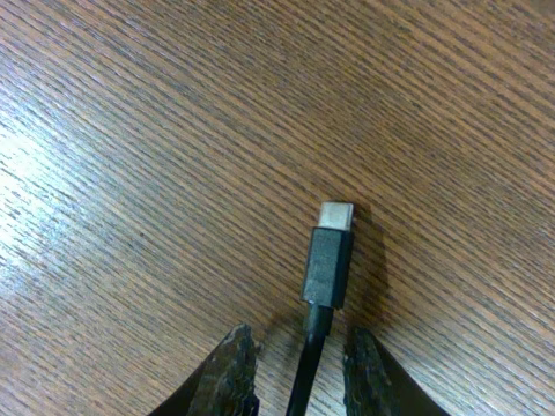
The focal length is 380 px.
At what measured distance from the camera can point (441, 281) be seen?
0.09 meters

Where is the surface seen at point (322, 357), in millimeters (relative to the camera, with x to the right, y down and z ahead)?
(12, 40, 99)

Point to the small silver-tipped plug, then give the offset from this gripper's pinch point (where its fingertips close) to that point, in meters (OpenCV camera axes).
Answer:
(326,260), offset (0.005, -0.022, -0.008)

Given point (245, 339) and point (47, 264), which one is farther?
point (47, 264)

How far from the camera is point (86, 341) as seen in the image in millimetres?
109

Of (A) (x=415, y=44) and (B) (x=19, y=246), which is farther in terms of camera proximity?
(B) (x=19, y=246)

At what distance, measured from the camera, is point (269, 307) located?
100 millimetres

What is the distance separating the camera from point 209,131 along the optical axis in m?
0.10

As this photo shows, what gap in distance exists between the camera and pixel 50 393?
0.369 feet

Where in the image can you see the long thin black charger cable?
(310, 346)

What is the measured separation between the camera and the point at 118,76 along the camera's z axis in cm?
10.1

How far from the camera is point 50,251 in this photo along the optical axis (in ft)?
0.36

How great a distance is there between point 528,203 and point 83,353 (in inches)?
4.94

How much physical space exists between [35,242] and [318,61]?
0.300 feet

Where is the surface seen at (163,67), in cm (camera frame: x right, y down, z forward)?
(-2.9, -3.6, 9.9)

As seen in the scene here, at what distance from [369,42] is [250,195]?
0.159 feet

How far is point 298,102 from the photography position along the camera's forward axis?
0.309 ft

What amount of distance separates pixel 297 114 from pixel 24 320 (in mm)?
97
